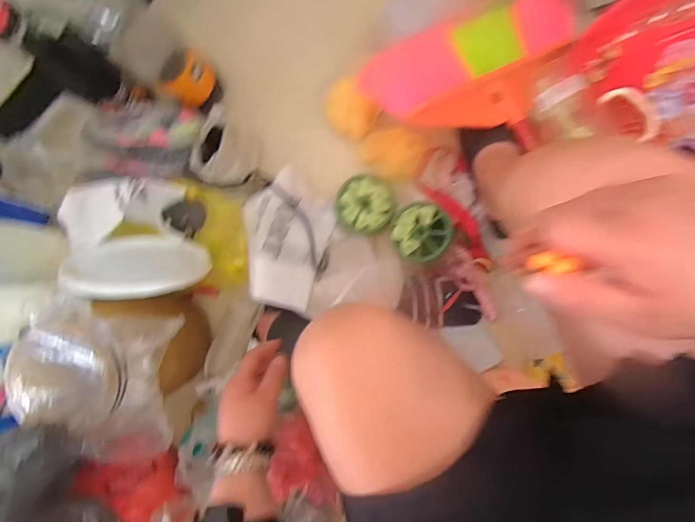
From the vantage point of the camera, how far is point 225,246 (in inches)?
27.17

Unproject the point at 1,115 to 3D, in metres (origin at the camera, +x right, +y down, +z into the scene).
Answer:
(-0.638, -0.267, 0.700)

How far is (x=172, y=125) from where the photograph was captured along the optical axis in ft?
2.196

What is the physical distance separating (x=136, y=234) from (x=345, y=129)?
16.80 inches

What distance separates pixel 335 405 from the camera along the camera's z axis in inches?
11.28

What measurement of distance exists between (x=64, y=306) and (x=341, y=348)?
1.455 feet

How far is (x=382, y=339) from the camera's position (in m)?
0.310

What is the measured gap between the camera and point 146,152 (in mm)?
679

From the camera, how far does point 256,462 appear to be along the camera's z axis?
37.7cm

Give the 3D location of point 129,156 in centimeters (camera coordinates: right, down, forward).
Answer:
(-39.1, -18.6, 68.0)

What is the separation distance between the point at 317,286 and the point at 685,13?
639mm

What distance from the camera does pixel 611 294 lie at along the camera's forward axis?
7.69 inches

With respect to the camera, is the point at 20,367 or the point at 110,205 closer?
the point at 20,367

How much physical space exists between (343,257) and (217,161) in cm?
27.6

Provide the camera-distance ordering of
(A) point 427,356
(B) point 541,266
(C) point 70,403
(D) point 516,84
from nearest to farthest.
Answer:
(B) point 541,266 < (A) point 427,356 < (C) point 70,403 < (D) point 516,84

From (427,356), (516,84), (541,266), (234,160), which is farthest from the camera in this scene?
(234,160)

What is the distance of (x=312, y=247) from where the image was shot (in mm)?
691

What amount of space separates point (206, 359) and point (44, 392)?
25.3 centimetres

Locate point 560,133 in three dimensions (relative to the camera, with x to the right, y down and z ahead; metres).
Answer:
(0.327, -0.196, 0.585)

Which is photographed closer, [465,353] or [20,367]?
[20,367]

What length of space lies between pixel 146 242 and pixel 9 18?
358mm

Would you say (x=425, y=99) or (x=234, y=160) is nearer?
(x=425, y=99)

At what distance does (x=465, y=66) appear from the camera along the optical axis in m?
0.600
